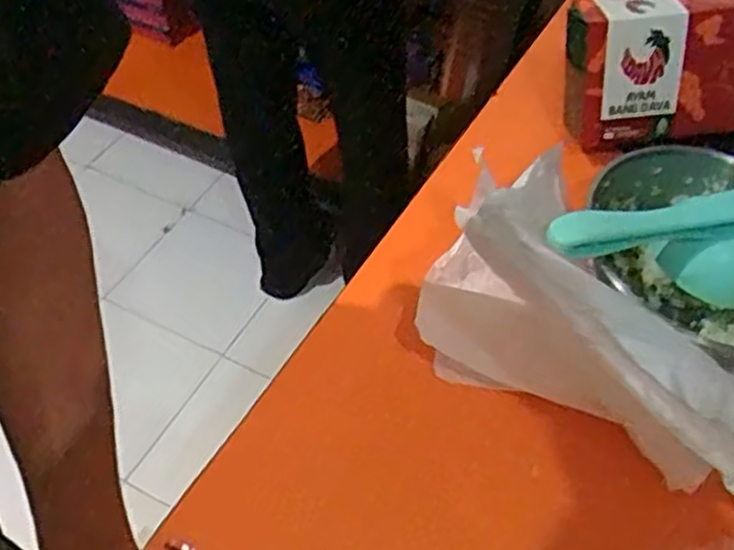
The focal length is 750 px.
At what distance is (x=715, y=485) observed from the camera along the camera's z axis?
458mm

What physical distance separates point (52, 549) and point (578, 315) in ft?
0.96

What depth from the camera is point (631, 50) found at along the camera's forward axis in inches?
24.87

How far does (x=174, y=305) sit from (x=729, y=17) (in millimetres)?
1510

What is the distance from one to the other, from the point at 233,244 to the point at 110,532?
1.47m

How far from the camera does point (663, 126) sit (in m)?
0.65

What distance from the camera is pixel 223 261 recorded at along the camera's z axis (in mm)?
1844

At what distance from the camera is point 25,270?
0.39 m

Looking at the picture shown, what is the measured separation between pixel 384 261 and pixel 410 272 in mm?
24

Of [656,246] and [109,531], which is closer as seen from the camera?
[109,531]

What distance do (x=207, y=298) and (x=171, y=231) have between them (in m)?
0.21

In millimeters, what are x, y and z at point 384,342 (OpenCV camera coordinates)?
(13, 50, 562)

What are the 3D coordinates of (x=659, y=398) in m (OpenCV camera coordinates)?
(0.142, 0.060, 0.364)

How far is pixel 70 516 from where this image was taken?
15.53 inches

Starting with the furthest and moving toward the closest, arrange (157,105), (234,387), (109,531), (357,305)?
(157,105), (234,387), (357,305), (109,531)

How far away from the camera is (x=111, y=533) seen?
40.4cm

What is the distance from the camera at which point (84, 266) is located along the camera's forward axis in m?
0.41

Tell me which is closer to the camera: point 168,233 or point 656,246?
point 656,246

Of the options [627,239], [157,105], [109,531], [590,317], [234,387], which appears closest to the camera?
[590,317]

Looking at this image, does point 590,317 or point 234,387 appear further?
point 234,387

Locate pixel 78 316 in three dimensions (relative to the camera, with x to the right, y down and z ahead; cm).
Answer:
(-15.5, 2.3, 40.7)

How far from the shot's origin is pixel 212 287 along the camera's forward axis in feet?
6.01

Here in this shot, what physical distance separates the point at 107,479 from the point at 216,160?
1.66m
